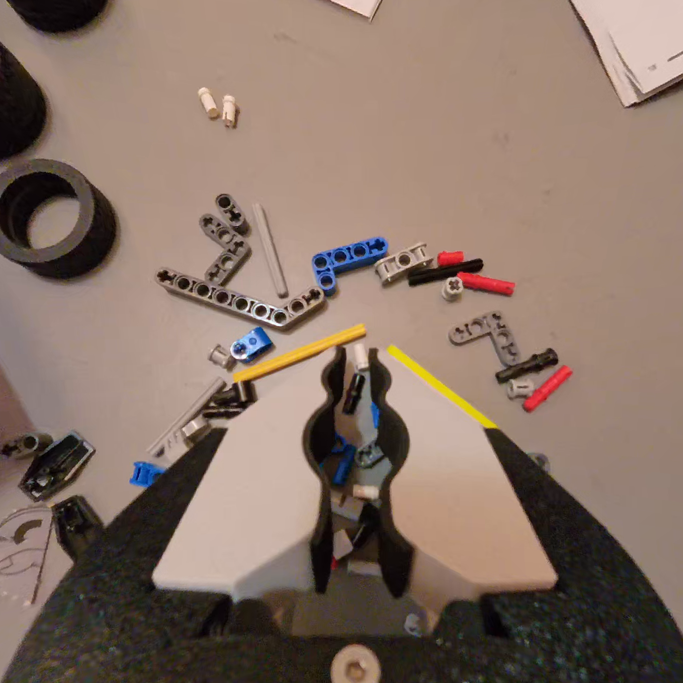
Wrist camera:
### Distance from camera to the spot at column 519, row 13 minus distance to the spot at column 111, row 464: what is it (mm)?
41

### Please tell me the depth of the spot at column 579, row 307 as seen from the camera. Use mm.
167

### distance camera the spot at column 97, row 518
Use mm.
151

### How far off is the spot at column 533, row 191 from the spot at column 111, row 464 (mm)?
206

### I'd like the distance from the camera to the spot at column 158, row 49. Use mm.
197

